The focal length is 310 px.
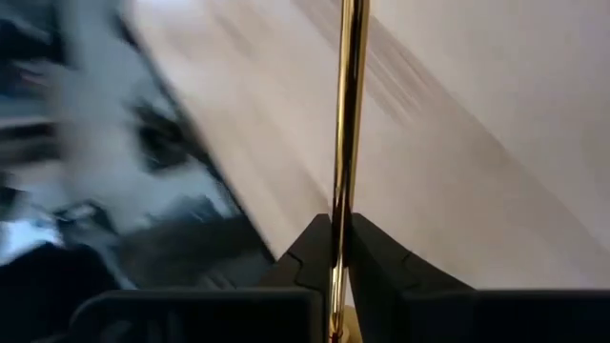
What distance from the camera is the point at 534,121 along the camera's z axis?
0.105 m

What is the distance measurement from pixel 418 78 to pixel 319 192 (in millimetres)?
95

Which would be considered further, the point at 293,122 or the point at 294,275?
the point at 293,122

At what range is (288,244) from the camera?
0.244 meters

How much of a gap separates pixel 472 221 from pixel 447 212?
0.011 meters

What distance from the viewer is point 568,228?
0.106 m

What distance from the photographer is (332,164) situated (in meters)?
0.182

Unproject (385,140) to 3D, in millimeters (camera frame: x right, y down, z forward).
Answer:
(39, -16, 151)

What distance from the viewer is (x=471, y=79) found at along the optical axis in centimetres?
11.5

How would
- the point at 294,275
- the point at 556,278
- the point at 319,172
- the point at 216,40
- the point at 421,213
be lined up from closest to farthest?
the point at 294,275, the point at 556,278, the point at 421,213, the point at 319,172, the point at 216,40

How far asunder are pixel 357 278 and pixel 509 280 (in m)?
0.083

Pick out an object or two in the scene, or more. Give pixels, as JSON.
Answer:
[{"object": "candlestick", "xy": [345, 124]}]

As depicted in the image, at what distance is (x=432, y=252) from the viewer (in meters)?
0.150

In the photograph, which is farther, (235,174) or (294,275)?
(235,174)

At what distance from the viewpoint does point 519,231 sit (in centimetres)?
11.8

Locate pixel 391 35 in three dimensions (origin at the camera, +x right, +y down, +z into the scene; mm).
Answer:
(37, -60, 133)

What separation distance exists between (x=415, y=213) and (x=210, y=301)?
133 mm

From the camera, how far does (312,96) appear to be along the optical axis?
17.8 centimetres
